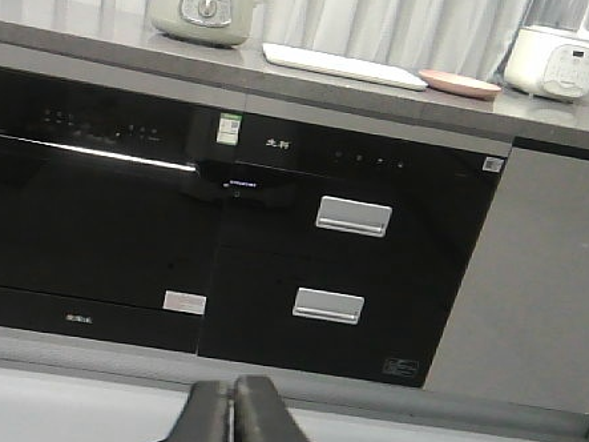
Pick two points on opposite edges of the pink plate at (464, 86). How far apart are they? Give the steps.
True size ≈ 18.1 cm
Edge pixels: (420, 77), (497, 93)
Size in the image = √((497 − 420)² + (93 − 77)²) = 79 px
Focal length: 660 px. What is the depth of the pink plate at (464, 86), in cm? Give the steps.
Distance = focal length × true size / size in the image = 660 × 18.1 / 79 = 151.2 cm
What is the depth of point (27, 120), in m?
1.390
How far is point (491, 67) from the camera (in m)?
1.986
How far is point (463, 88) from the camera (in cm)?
153.5
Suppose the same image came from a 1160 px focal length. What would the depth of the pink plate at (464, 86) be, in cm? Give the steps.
Distance = focal length × true size / size in the image = 1160 × 18.1 / 79 = 265.8 cm
